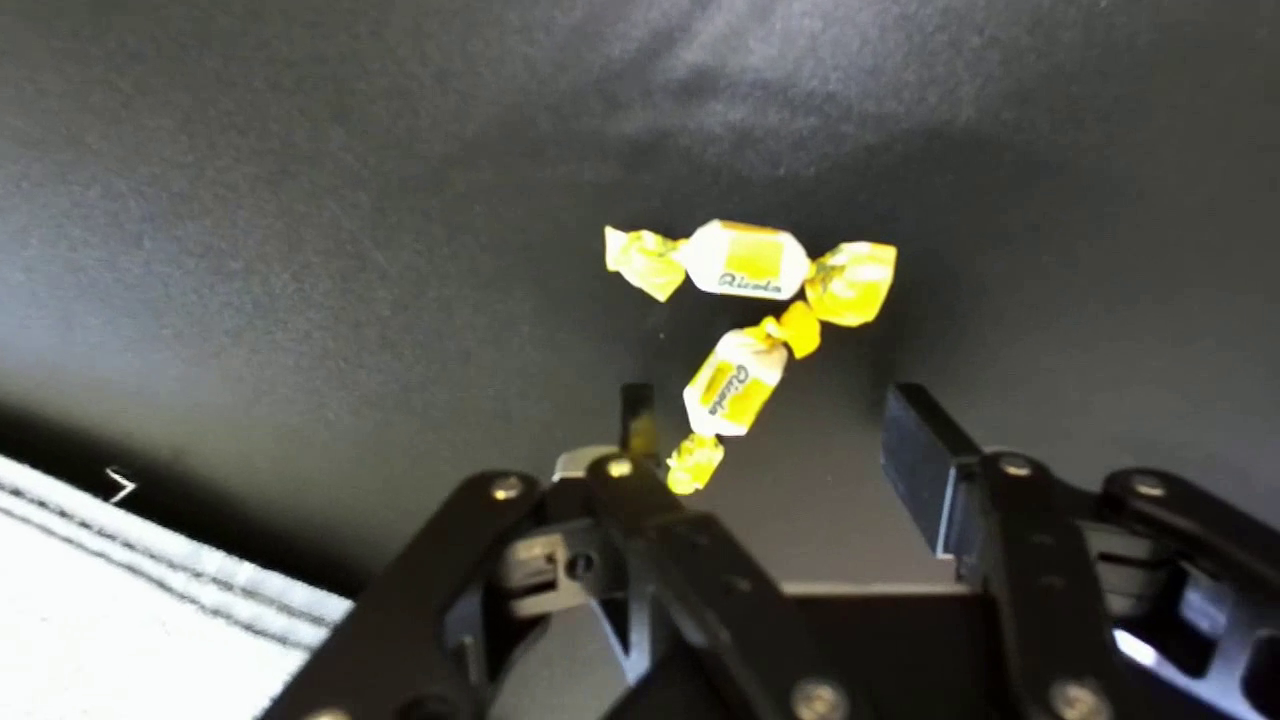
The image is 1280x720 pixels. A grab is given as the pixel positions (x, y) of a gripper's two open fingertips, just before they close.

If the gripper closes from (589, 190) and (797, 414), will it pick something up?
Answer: Yes

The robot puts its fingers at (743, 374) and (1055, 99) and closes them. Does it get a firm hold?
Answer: No

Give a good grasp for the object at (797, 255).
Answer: [[549, 267], [929, 320]]

